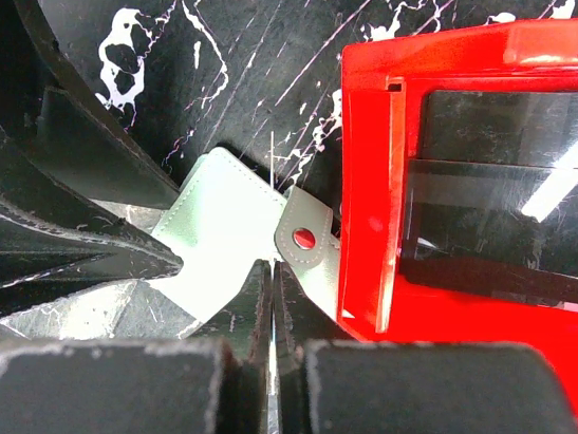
Give me the range from the camera to the spot at pixel (556, 119). Round it.
Answer: From where the picture was taken, the spot at pixel (556, 119) is about 6 inches away.
what is distance of the spot at pixel (34, 187) to the camera
Round it.
Answer: Measured from the camera, the spot at pixel (34, 187) is 4 inches away.
How far does the spot at pixel (106, 318) lie from the point of view of this shot? Round it.
Answer: As far as I can tell, the spot at pixel (106, 318) is 9 inches from the camera.
Tell me how far into the scene the spot at pixel (459, 70) sits, measured from the camera. Round it.
Answer: Measured from the camera, the spot at pixel (459, 70) is 5 inches away.
is the spot at pixel (174, 120) behind the spot at pixel (537, 383) depth-wise
Yes or no?
Answer: yes
Guess how far the spot at pixel (98, 241) is from the lens. Round it.
Answer: Looking through the camera, the spot at pixel (98, 241) is about 5 inches away.
